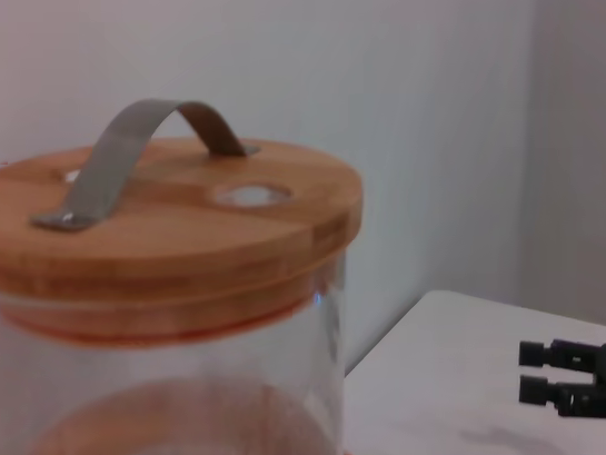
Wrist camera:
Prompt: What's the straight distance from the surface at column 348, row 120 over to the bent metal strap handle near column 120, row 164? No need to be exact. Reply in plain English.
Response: Somewhere around 34 centimeters.

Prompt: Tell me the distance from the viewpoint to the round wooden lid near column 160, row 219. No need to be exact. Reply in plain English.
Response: 21 centimeters from the camera.

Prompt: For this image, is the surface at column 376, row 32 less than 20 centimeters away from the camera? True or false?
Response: False.

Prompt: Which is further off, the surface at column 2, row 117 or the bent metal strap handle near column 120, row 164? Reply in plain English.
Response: The surface at column 2, row 117, it's more distant.

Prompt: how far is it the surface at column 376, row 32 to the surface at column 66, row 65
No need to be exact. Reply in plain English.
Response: About 31 centimeters apart.

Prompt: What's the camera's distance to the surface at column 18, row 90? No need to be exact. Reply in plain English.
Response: 31 centimeters from the camera.

